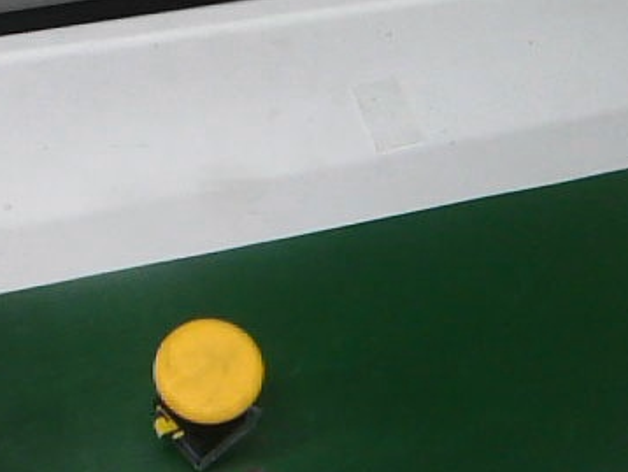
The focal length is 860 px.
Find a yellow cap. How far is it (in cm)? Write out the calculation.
Pixel: (207, 369)
Edges: (153, 371), (264, 371)
Size in pixels = 264 - 153 = 111 px
Real size: about 3.8 cm
Depth = focal length * real size / size in pixels = 860 * 3.8 / 111 = 29.4 cm
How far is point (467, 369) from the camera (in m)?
0.375
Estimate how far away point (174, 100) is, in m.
0.504
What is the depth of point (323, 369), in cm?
37.2
